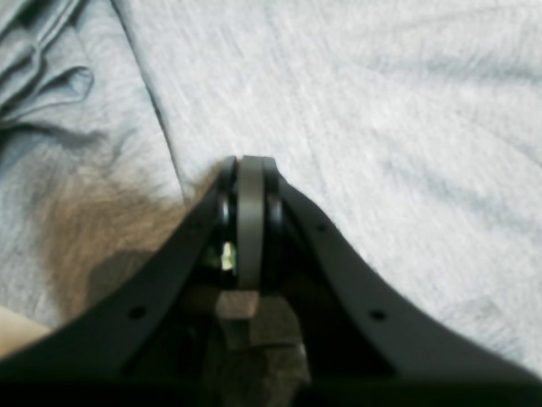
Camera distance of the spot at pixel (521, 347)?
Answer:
roughly 15.6 cm
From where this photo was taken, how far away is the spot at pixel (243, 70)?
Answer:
roughly 13.8 cm
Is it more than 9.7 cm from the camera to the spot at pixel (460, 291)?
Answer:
yep
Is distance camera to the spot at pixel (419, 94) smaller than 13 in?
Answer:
yep
